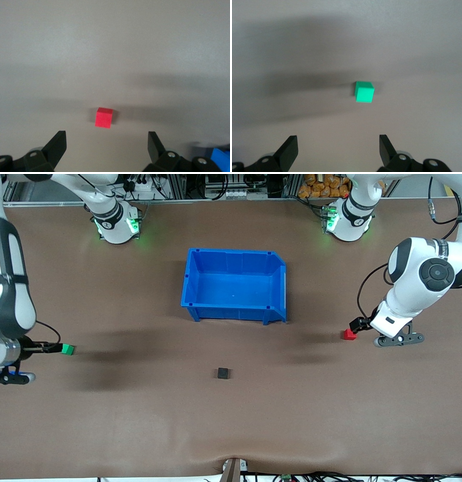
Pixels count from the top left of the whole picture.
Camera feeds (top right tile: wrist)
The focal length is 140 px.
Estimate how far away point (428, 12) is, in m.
0.269
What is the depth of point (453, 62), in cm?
32.0
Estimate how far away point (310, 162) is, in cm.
44.5
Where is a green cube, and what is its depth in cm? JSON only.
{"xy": [364, 92], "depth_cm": 30.2}
